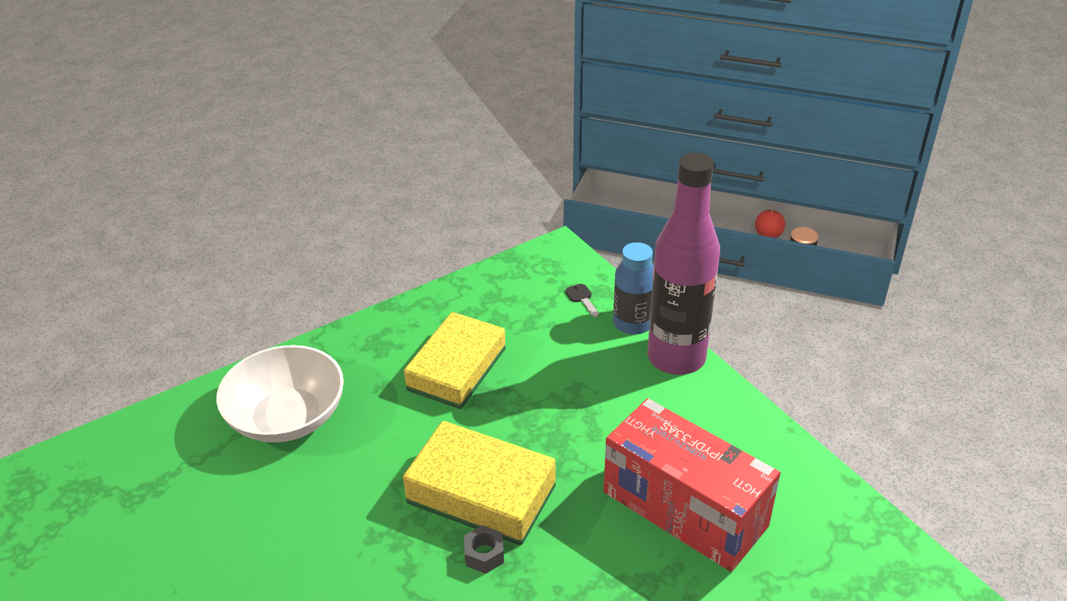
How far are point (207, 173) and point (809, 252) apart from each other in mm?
1732

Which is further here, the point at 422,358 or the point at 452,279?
the point at 452,279

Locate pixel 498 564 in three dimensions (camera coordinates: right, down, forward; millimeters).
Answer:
(-29, 220, 856)

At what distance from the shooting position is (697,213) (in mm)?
916

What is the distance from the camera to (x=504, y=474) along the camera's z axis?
885 mm

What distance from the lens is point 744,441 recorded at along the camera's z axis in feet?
3.143

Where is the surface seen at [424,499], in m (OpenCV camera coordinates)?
(-0.094, 0.173, 0.892)

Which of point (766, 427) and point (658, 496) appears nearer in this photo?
point (658, 496)

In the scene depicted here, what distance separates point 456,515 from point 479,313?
27.6 cm

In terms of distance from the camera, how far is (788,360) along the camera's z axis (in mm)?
2384

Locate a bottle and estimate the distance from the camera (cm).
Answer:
(685, 274), 94.3 cm

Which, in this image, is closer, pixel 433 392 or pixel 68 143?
pixel 433 392

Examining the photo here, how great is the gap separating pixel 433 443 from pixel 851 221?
200.4 centimetres

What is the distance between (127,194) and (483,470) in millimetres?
2383

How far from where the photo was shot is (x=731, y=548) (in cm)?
83.1

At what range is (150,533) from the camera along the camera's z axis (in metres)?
0.889

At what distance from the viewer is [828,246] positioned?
267.6cm

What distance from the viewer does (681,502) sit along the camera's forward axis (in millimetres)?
844
